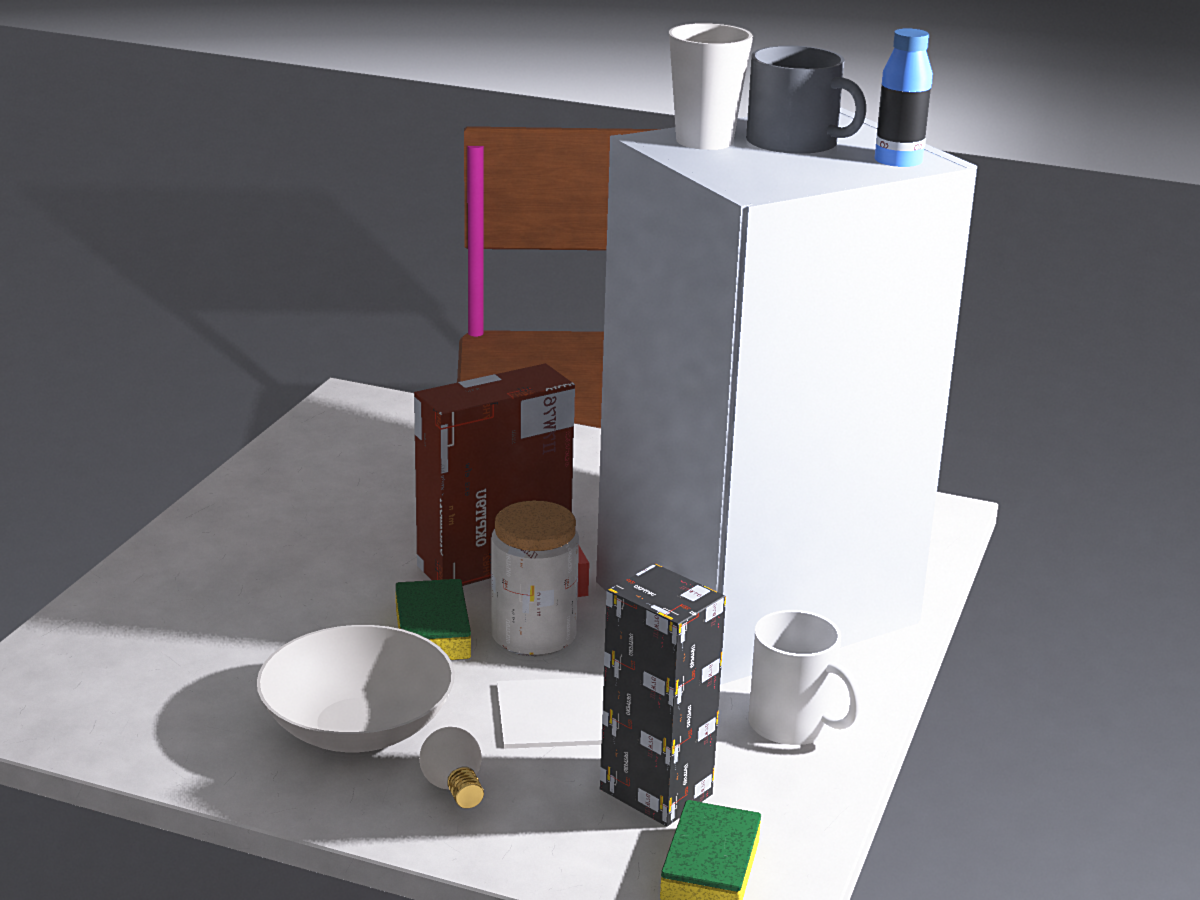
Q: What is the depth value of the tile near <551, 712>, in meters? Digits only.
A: 1.74
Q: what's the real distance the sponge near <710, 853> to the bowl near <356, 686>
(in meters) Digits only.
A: 0.42
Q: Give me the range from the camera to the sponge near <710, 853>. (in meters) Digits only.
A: 1.53
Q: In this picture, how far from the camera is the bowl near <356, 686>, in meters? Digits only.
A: 1.77
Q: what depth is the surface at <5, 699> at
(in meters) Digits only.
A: 1.75
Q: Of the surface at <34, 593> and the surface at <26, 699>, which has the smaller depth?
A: surface at <26, 699>
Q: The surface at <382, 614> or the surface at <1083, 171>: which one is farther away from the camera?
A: surface at <1083, 171>
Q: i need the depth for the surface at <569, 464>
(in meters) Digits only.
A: 1.96
